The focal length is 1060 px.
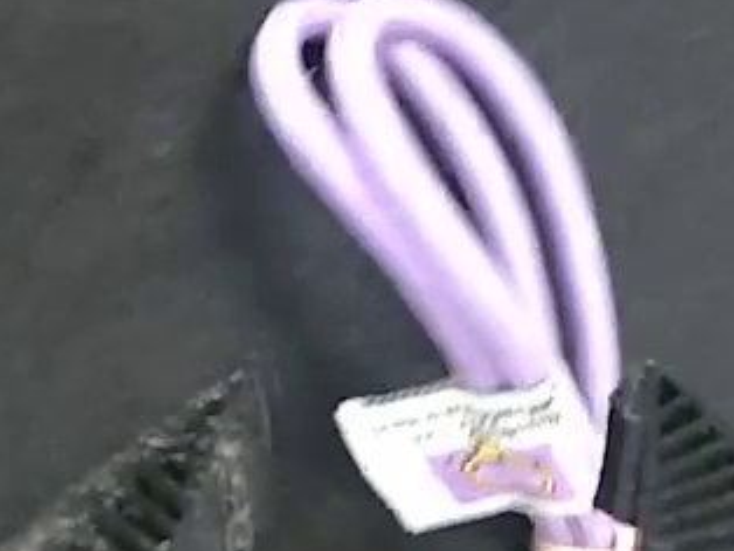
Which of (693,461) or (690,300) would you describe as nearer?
(693,461)

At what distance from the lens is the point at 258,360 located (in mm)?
149

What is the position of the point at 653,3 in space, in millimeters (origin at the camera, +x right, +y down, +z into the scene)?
(44, -42, 164)

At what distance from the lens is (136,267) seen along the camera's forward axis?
0.14m

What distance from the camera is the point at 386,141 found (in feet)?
0.42

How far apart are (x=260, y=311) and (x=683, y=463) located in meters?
0.06

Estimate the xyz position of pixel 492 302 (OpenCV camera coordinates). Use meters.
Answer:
(0.016, 0.003, 0.134)

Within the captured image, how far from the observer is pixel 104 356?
0.463 ft

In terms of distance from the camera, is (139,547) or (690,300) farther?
(690,300)

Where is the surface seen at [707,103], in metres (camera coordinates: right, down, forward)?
(0.054, -0.027, 0.170)

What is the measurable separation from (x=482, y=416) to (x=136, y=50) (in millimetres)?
67

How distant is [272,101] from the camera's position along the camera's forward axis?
130 mm

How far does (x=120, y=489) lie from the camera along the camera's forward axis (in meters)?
0.11

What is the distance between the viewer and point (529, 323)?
5.41 inches

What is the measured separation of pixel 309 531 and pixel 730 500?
6.8 cm

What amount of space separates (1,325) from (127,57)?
0.126 feet

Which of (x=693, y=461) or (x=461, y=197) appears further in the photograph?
(x=461, y=197)

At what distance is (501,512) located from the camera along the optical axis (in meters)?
0.17

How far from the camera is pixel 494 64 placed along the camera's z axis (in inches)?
5.75

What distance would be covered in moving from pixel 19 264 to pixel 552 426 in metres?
0.07

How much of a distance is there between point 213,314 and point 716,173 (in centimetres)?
8.5
